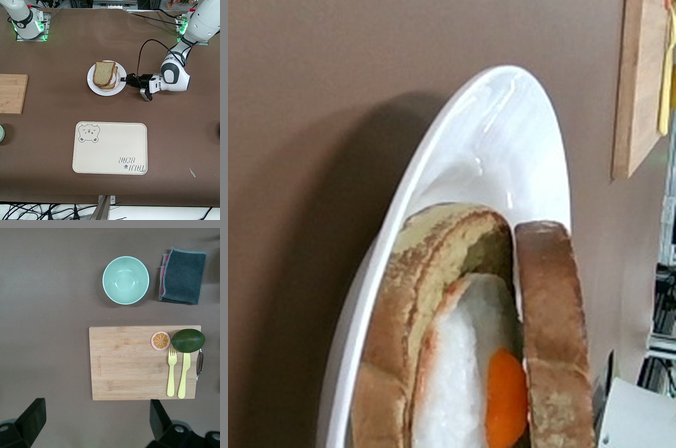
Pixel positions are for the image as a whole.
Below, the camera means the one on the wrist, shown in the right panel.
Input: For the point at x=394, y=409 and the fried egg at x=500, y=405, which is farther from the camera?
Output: The fried egg at x=500, y=405 is further away.
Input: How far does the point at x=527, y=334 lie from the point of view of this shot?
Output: Close to 19.6 centimetres.
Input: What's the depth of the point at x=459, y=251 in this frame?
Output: Its depth is about 21.4 centimetres.
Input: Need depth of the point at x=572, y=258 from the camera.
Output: Estimated at 20.5 centimetres.
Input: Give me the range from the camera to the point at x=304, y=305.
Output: I'd estimate 17.0 centimetres.
